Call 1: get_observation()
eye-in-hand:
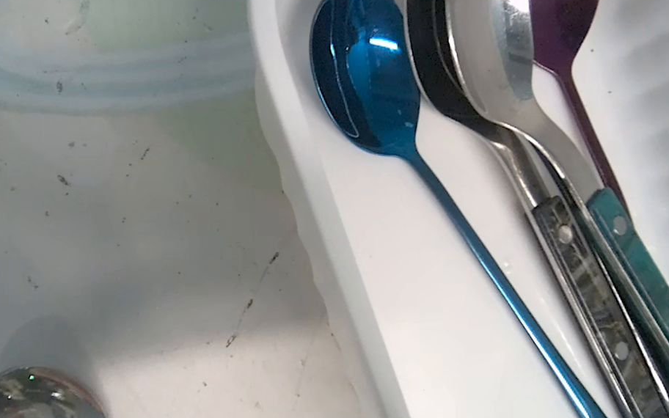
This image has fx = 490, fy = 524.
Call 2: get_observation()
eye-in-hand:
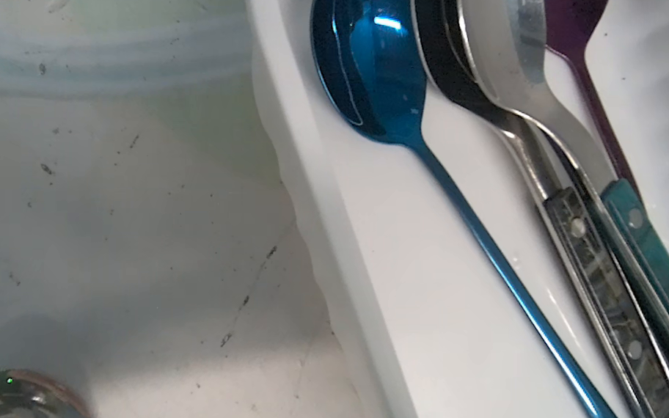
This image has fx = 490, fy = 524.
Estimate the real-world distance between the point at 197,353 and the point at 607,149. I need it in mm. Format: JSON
{"answer_mm": 157}
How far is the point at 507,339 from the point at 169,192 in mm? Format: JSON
{"answer_mm": 124}
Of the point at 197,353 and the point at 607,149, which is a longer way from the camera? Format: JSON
{"answer": "point at 607,149"}
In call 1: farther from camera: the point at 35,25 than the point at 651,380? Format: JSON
{"answer": false}
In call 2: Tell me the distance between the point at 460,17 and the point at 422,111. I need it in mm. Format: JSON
{"answer_mm": 32}
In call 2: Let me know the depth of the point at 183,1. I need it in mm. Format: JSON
{"answer_mm": 154}
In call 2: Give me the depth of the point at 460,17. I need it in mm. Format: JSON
{"answer_mm": 151}
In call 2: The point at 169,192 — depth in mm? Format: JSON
{"answer_mm": 150}
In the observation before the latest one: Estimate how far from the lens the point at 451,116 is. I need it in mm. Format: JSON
{"answer_mm": 177}
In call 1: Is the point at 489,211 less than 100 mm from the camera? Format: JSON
{"answer": false}
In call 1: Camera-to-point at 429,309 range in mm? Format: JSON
{"answer_mm": 182}
